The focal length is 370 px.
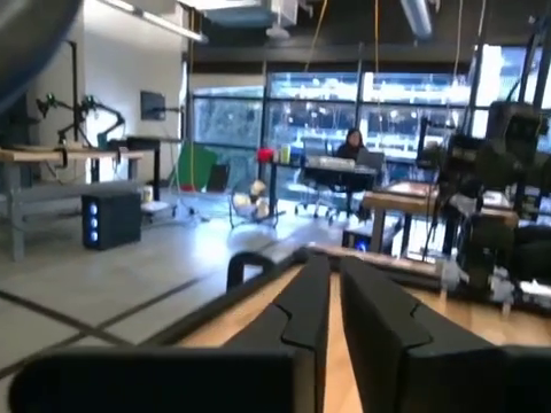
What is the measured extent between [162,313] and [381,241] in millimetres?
1468

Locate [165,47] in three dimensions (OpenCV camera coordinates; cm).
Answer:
(-151.1, -220.8, 527.7)

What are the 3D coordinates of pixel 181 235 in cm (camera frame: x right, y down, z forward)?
(-102.1, 32.3, 417.3)

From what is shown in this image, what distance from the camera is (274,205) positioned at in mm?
4922

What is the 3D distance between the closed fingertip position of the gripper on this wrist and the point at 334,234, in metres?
4.171

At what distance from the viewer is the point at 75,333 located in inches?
84.26

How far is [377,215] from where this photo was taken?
2052 mm

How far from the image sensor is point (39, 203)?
3.500 metres

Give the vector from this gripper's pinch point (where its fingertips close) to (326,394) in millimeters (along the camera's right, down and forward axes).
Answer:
(39, 190, 300)

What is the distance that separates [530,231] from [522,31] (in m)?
3.059

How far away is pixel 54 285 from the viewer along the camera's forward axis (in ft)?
9.079

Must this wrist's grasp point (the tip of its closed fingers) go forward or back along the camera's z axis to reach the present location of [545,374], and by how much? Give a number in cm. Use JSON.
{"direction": "back", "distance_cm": 7.5}

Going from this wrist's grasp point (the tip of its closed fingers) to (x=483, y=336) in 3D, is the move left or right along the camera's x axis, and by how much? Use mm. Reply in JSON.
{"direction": "right", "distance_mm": 304}

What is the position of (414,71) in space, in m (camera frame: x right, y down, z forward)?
(1.718, -1.660, 4.458)

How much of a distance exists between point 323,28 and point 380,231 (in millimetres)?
3772

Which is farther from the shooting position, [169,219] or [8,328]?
[169,219]

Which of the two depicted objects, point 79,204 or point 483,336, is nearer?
point 483,336

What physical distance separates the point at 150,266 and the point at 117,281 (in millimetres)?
369

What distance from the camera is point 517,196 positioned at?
532mm

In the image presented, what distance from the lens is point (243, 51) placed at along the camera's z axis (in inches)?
211.72

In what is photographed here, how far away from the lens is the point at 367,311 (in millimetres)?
75

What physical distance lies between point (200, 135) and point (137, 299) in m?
3.526

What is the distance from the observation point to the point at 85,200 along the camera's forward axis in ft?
11.335

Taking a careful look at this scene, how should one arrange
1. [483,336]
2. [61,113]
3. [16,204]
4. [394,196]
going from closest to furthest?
[483,336]
[394,196]
[16,204]
[61,113]

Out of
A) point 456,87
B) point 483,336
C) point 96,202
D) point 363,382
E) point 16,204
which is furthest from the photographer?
point 456,87

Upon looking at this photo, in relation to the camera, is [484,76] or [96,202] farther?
[484,76]

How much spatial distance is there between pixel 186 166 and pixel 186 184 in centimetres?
25.6
